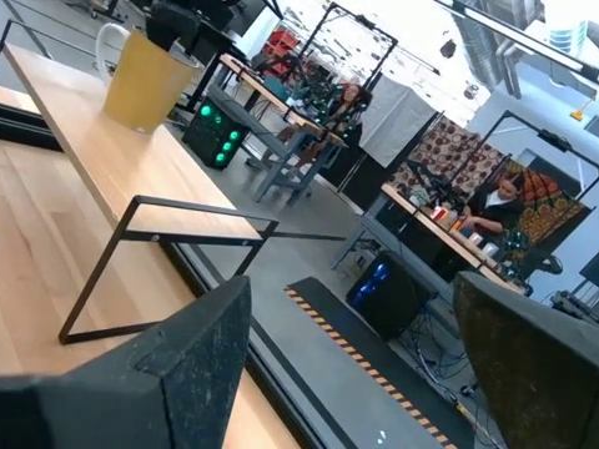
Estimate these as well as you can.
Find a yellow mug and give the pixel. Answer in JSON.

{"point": [150, 75]}

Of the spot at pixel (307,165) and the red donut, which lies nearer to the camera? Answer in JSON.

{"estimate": null}

